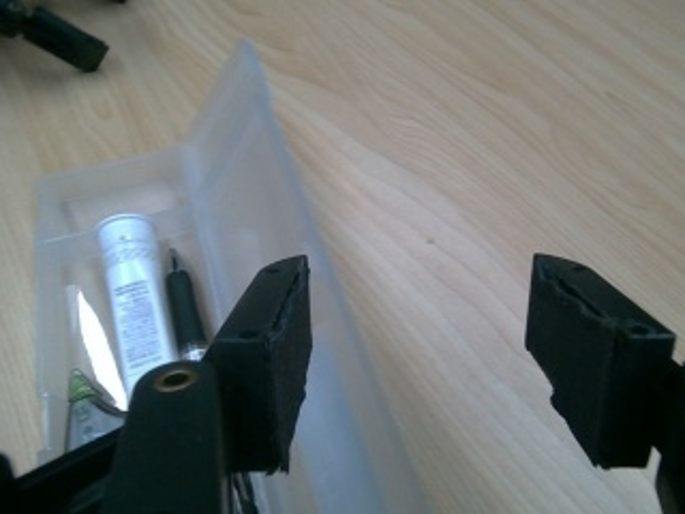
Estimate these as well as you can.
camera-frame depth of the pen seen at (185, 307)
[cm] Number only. 21.4
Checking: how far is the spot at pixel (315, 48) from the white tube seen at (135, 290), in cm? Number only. 21.6
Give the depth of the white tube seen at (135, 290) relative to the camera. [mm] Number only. 209
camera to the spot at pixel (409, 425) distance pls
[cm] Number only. 19.6
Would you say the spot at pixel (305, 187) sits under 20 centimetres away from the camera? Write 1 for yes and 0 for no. 0
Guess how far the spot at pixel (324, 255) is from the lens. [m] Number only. 0.238
